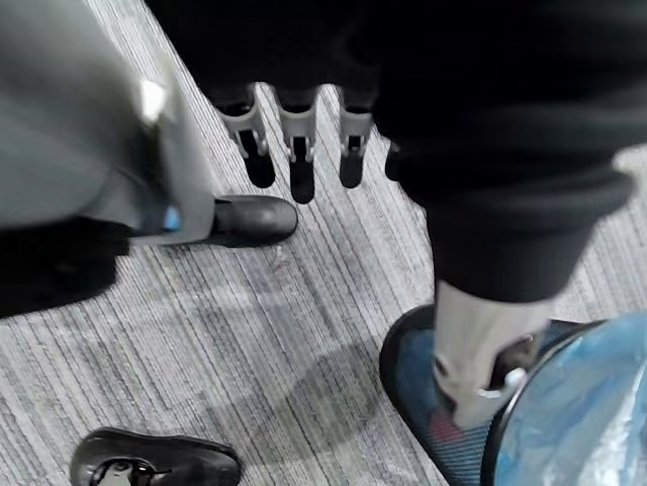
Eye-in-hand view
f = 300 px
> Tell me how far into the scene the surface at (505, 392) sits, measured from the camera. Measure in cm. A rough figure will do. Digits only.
9
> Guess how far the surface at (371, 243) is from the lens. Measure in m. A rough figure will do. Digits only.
0.46
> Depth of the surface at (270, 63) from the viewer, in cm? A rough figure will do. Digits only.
7
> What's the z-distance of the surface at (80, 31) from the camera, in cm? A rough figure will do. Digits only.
12
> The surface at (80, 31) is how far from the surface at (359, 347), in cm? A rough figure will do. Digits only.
42
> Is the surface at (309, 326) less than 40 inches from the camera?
yes
